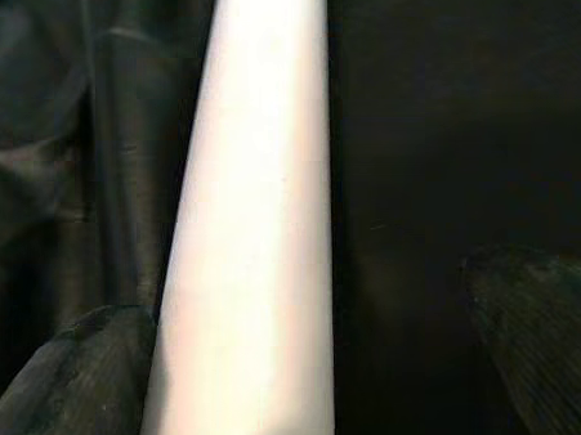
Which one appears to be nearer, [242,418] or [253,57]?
[242,418]

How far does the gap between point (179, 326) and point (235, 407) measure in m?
0.020

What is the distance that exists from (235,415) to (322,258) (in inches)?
1.64

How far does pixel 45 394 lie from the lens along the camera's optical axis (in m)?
0.062

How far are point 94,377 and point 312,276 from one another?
0.054 meters

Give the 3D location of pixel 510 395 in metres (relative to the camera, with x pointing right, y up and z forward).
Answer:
(0.037, -0.030, 0.088)

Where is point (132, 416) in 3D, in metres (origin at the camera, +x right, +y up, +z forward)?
(-0.026, -0.033, 0.083)

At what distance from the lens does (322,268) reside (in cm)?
11.7

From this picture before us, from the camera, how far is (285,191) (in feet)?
0.396

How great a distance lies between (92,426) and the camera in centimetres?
6.7

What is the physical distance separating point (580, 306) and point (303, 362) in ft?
0.165

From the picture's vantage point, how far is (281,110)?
5.19 inches

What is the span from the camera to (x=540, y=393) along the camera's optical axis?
0.251 feet

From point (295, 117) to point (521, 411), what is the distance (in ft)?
0.268

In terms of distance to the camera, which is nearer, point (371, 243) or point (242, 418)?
point (242, 418)

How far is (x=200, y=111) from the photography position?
0.137 metres

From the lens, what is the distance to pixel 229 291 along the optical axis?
0.104 meters

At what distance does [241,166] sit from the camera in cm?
12.2

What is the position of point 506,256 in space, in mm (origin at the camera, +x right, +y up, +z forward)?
(38, -7, 93)

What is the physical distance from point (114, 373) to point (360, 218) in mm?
77

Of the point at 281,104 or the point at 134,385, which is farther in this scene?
the point at 281,104
